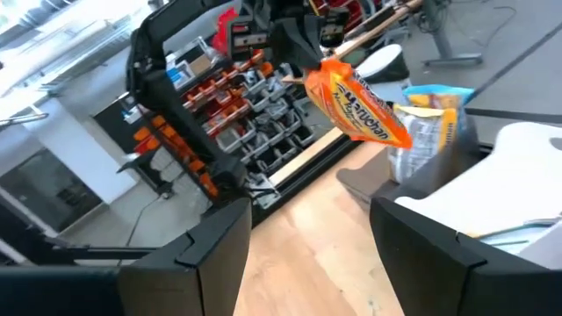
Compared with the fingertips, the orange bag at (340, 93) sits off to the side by 56 mm to the right.
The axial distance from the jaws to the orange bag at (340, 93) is 239 mm.
